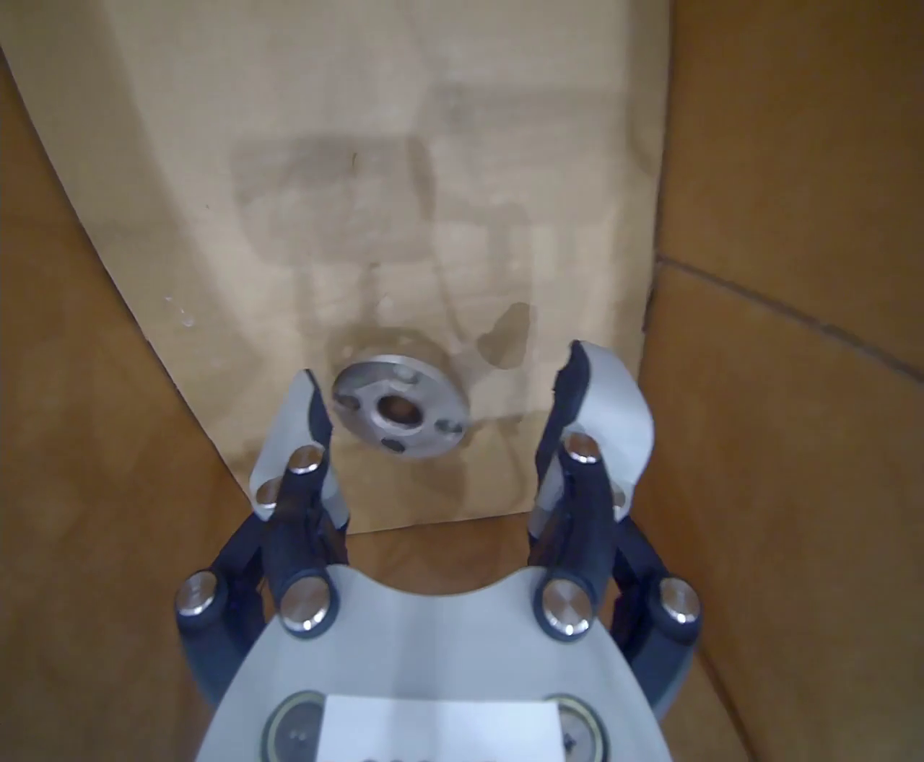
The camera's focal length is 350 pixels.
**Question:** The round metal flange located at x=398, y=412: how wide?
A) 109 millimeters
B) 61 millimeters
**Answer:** B

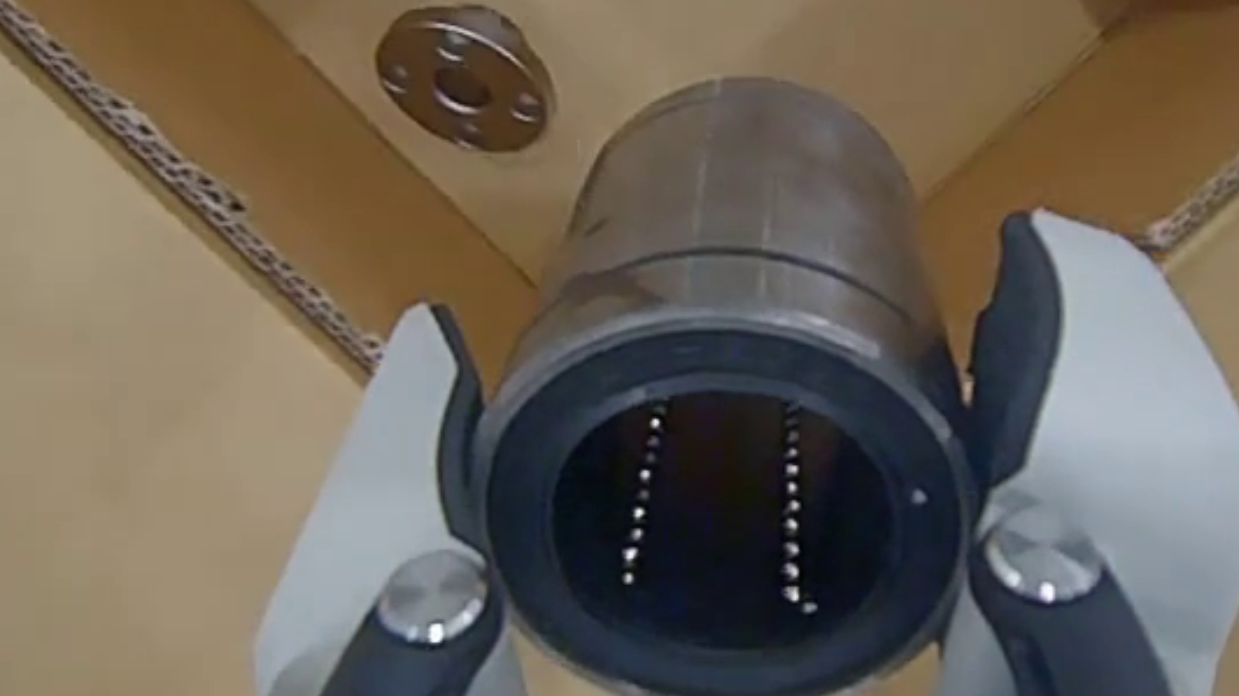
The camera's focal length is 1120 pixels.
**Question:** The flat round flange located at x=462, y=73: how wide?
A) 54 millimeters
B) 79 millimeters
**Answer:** A

